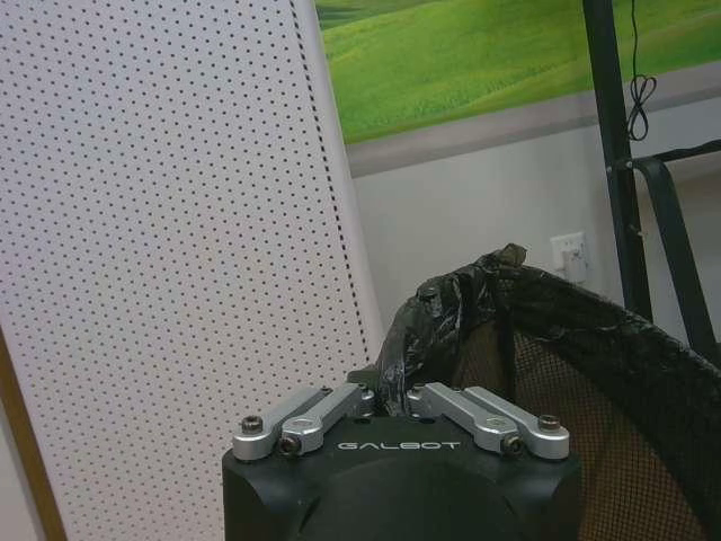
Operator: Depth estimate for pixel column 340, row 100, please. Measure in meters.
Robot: The camera is separated from pixel column 340, row 100 by 1.093 m.
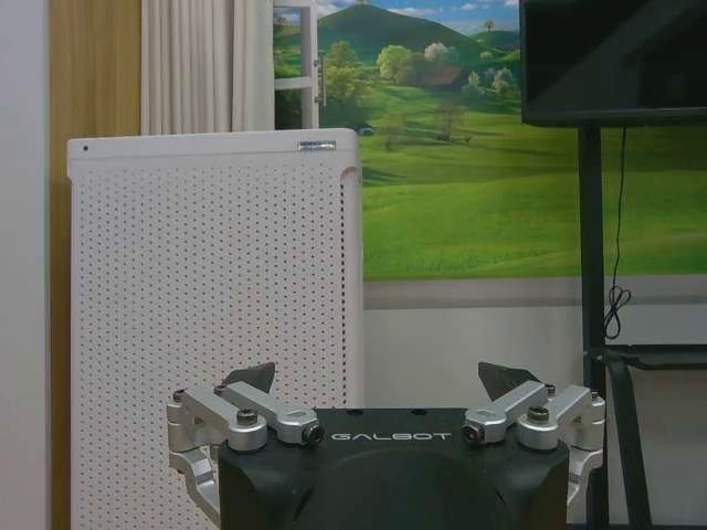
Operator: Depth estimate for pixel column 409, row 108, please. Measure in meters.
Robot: The camera is separated from pixel column 409, row 108 by 1.300 m.
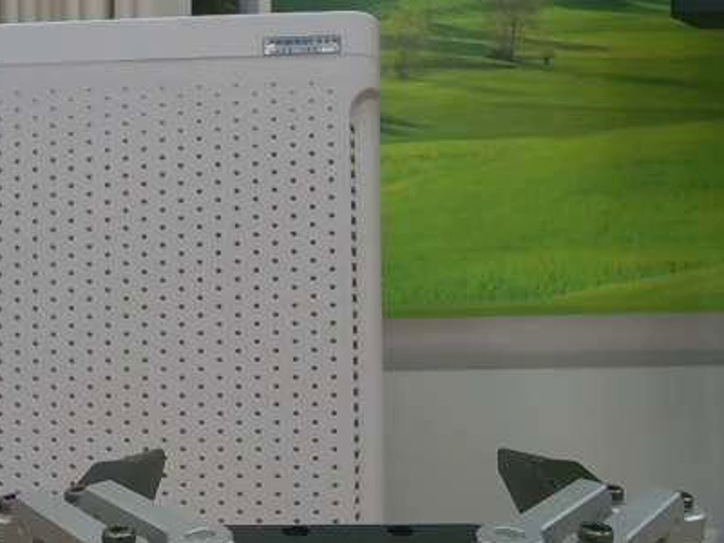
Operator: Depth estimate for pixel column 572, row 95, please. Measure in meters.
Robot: The camera is separated from pixel column 572, row 95 by 1.187 m.
